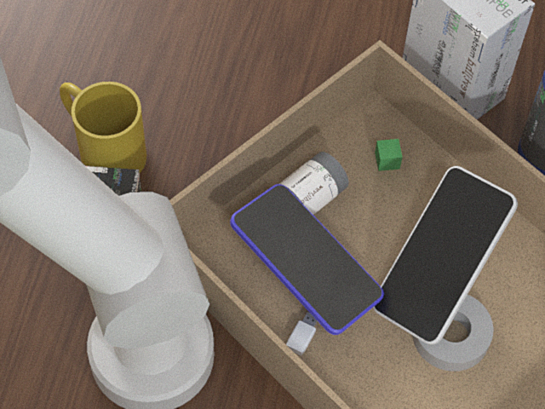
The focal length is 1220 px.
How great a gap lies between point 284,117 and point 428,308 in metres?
0.23

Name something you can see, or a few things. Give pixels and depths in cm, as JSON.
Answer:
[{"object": "phone", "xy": [306, 258], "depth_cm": 111.5}, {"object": "box", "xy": [467, 47], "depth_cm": 115.3}]

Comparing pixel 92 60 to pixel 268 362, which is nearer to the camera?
pixel 268 362

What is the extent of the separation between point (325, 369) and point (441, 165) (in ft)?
0.82

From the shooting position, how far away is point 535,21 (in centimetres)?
132.7

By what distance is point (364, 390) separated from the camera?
110.3cm

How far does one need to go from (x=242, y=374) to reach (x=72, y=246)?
320 millimetres

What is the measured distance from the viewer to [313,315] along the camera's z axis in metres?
1.09

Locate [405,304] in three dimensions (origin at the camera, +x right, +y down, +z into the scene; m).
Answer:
(0.121, 0.091, 1.114)

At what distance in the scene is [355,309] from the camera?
43.38 inches

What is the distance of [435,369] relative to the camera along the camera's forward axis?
3.659 feet

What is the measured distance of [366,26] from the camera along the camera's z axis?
1318mm

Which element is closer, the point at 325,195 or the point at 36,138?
the point at 36,138

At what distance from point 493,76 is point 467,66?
0.141ft

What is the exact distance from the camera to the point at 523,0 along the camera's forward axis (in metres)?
1.14

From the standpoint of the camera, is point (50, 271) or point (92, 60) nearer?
point (50, 271)

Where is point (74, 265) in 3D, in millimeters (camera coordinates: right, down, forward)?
(-140, 43, 867)

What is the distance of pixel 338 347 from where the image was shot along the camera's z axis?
1.12 m
